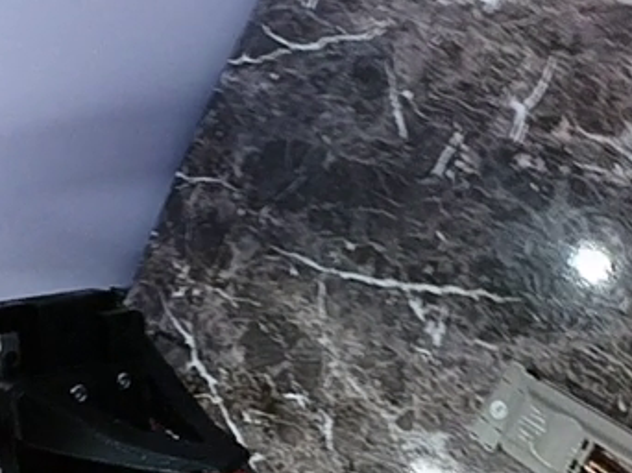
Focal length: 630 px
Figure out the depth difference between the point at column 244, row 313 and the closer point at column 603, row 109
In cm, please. 22.9 cm
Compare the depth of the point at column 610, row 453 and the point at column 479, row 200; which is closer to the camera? the point at column 610, row 453
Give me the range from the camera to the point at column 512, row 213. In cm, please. 41.9 cm
